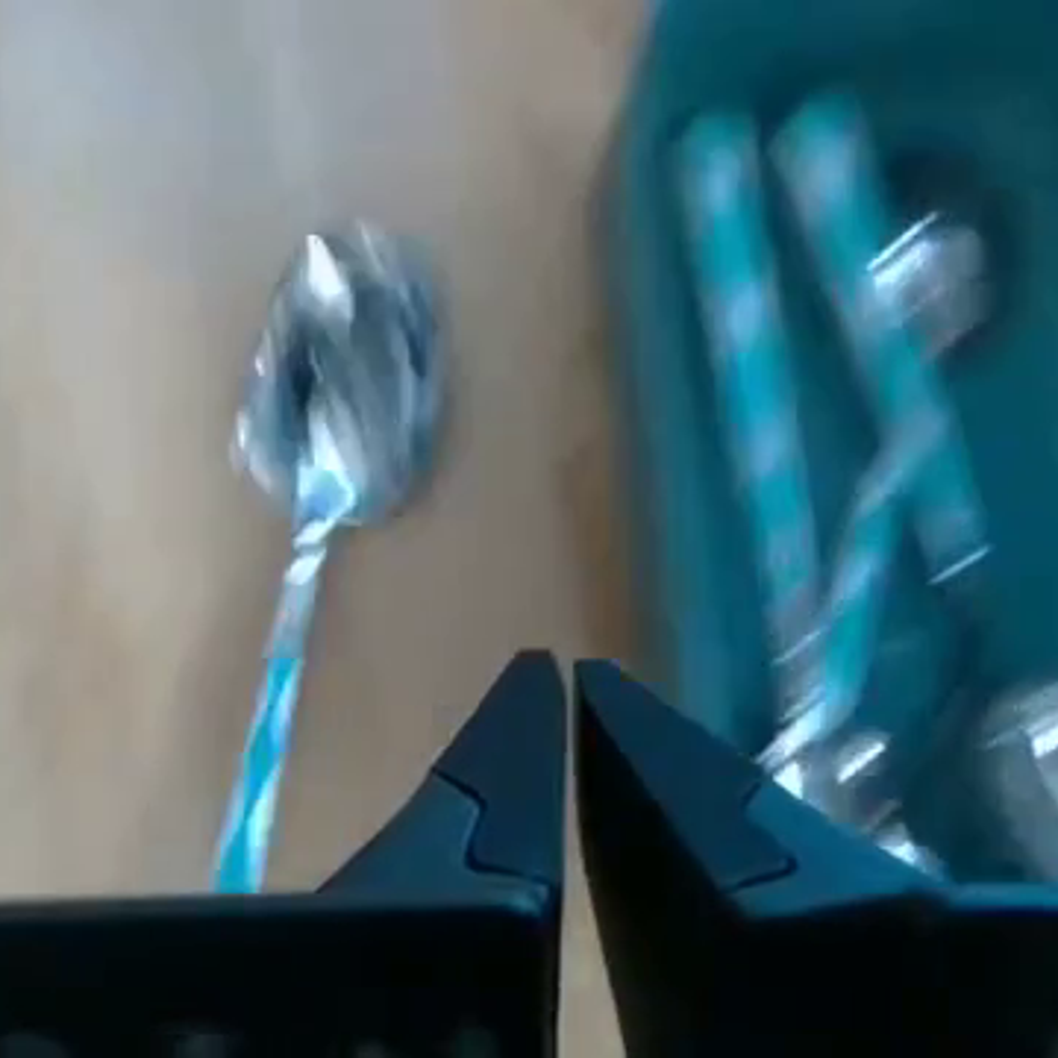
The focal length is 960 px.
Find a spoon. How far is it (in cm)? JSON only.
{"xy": [339, 415], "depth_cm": 18.9}
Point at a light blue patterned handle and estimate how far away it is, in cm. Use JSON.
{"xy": [265, 747], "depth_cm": 18.3}
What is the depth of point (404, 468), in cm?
19.2
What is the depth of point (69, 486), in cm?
17.7
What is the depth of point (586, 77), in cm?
20.5
